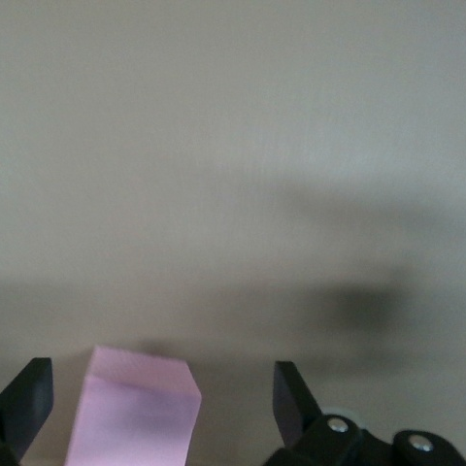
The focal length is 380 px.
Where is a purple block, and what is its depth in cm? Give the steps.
Position in the image: (140, 402)
Edge pixels: (79, 405), (193, 425)
Span in pixels = sqrt((193 - 79)^2 + (425 - 405)^2) = 116 px
Physical span: about 6.0 cm
Depth = focal length * physical span / span in pixels = 380 * 6.0 / 116 = 19.7 cm
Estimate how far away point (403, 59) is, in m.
0.277
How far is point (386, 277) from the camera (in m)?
0.275
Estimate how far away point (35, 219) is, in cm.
23.9
